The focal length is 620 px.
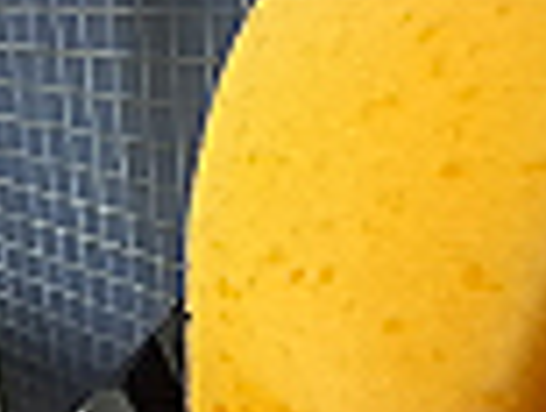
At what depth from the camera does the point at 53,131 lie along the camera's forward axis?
3.003ft

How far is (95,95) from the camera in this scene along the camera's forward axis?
2.752 ft

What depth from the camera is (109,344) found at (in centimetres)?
96.4

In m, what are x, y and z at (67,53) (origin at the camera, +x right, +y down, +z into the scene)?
(-0.269, -0.202, 0.853)

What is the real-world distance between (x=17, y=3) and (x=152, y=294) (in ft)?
1.45

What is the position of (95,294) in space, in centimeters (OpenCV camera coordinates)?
(-26.2, 13.4, 95.4)

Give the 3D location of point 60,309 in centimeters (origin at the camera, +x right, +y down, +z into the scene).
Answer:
(-33.7, 16.6, 102.4)

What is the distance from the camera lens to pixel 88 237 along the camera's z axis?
92.7 centimetres

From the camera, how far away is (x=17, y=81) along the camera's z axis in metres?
0.94

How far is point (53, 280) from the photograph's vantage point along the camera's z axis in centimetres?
101.4

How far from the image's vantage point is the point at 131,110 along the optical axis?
800 mm

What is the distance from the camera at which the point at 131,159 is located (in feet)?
2.70

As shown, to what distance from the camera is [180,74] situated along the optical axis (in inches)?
28.80

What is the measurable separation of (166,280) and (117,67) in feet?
0.92
